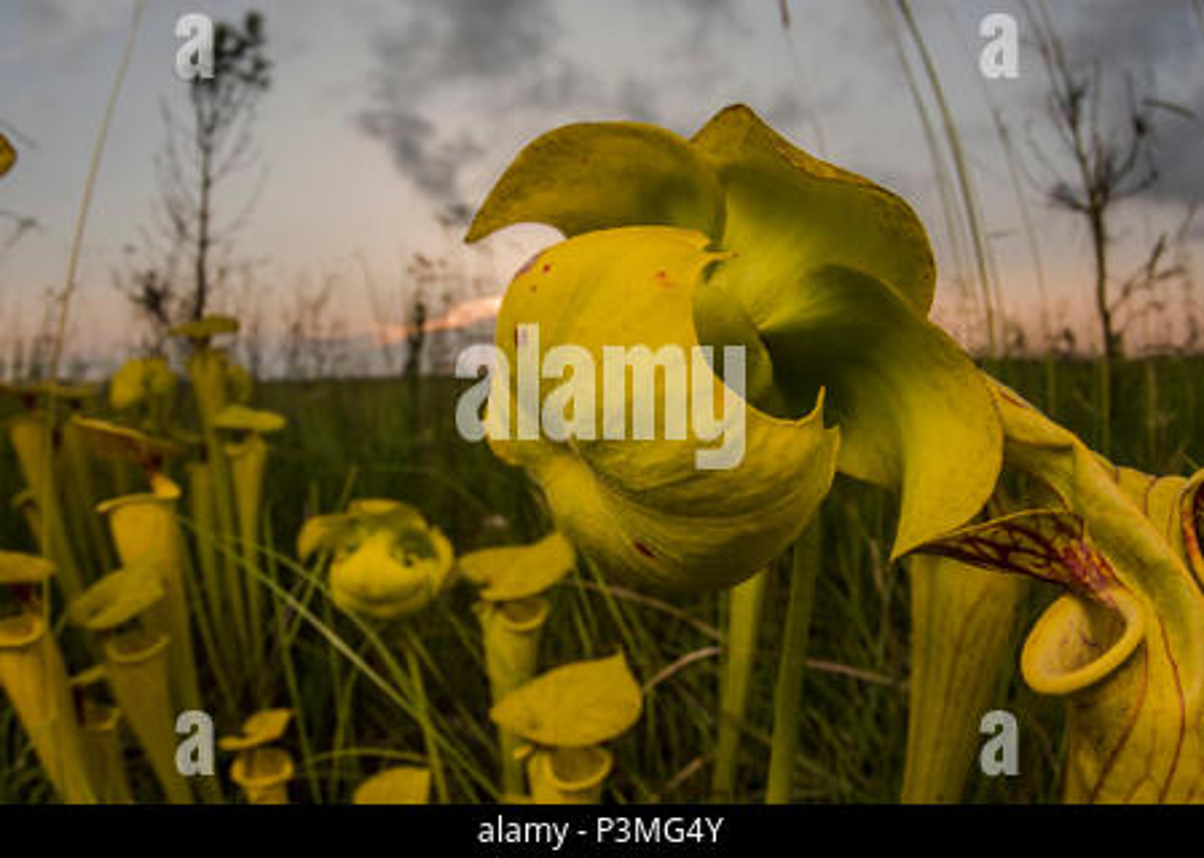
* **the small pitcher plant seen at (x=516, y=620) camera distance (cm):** 65
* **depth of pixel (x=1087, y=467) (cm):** 33
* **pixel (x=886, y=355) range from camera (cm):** 32
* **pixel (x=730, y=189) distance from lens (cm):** 34
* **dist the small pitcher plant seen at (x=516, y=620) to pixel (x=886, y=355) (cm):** 37
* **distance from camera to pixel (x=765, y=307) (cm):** 34
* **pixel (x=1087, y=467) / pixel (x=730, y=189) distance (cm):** 13
